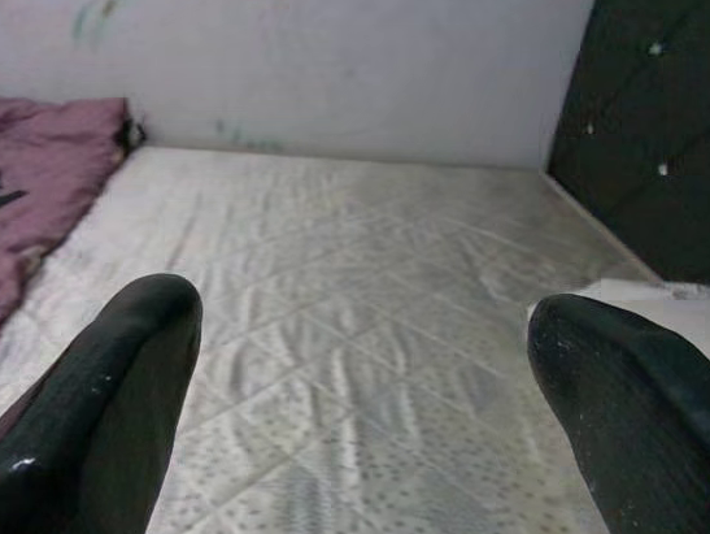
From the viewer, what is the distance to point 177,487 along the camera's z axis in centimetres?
49.3

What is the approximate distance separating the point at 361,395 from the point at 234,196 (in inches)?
23.58

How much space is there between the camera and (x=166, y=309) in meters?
0.084

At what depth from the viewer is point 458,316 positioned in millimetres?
795

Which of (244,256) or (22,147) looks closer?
(244,256)

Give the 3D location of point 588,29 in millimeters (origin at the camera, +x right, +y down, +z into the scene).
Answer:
(526, -536, 1205)

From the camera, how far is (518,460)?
0.574 meters

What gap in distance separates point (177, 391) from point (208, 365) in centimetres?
58.4

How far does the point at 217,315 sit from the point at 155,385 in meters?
0.677

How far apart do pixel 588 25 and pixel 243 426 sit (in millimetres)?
1161

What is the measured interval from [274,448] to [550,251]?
690 millimetres

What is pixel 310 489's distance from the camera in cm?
51.1

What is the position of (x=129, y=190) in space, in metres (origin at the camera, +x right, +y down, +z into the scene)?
(-0.462, -0.156, 1.047)

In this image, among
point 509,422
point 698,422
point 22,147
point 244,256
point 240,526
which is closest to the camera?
point 698,422

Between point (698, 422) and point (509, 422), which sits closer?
point (698, 422)

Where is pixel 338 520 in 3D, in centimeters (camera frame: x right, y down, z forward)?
(-1.6, 23.9, 48.6)

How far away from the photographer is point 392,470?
54.1cm

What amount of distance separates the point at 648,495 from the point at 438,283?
2.638ft

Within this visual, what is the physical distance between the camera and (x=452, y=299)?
0.835 meters

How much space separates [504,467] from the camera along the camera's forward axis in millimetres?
562

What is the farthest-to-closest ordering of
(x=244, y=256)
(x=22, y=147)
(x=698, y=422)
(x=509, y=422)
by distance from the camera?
(x=22, y=147) → (x=244, y=256) → (x=509, y=422) → (x=698, y=422)

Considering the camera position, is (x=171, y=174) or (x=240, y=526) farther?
(x=171, y=174)

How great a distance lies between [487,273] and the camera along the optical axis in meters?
0.916
